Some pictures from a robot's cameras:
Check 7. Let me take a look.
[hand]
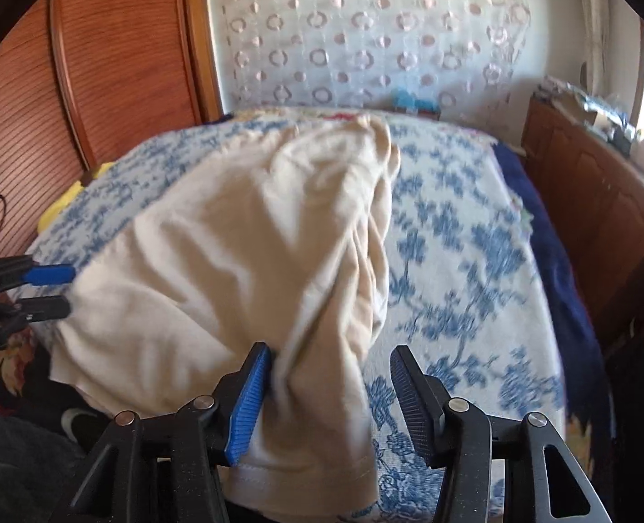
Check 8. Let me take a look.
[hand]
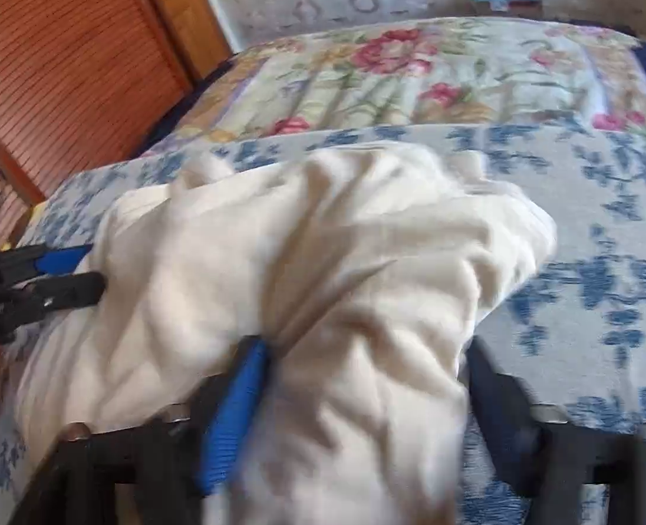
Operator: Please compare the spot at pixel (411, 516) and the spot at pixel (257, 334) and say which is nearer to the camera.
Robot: the spot at pixel (411, 516)
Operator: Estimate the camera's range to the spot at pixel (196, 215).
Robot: 14.4 centimetres
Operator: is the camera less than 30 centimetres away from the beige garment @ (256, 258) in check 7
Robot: yes
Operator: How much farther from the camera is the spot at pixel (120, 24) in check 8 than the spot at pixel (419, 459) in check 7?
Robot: 73.5 centimetres
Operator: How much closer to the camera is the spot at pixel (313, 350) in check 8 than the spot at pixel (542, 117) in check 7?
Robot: 112.9 centimetres
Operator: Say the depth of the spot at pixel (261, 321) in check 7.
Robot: 13.4 centimetres
